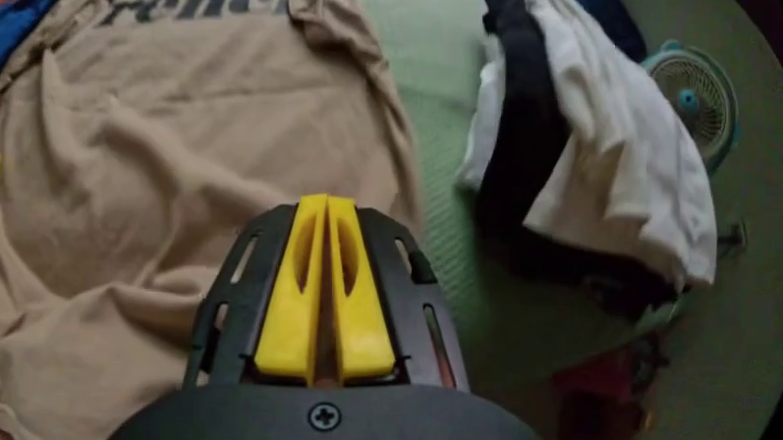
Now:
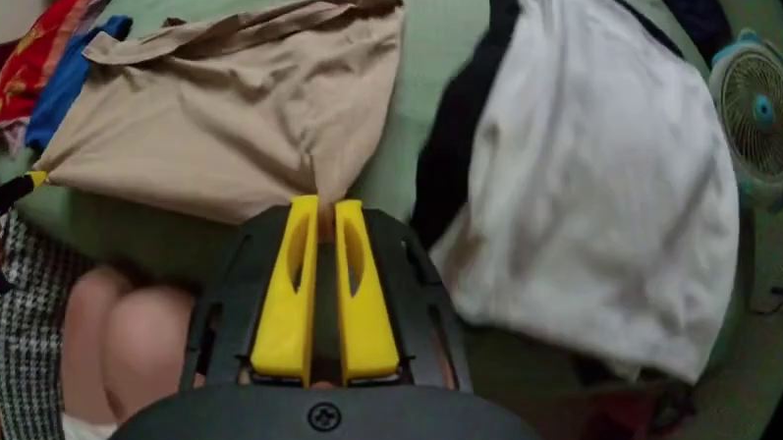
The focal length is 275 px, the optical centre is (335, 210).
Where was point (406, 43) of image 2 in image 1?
[402, 32]
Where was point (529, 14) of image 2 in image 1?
[543, 6]
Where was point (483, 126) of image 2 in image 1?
[563, 74]
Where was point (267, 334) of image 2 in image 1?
moved
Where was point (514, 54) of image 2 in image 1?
[552, 31]
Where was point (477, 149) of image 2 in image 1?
[566, 92]
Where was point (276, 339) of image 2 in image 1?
moved
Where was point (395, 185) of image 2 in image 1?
[432, 158]
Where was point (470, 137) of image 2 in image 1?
[547, 86]
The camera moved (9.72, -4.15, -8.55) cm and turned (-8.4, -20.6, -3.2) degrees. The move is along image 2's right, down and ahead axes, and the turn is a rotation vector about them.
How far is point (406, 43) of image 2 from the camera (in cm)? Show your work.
In image 1: (402, 32)
Lens distortion: too large to triangulate
Depth by eye ≈ 28.9 cm
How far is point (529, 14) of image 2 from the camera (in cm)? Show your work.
In image 1: (543, 6)
Lens distortion: too large to triangulate
Depth by eye ≈ 14.6 cm
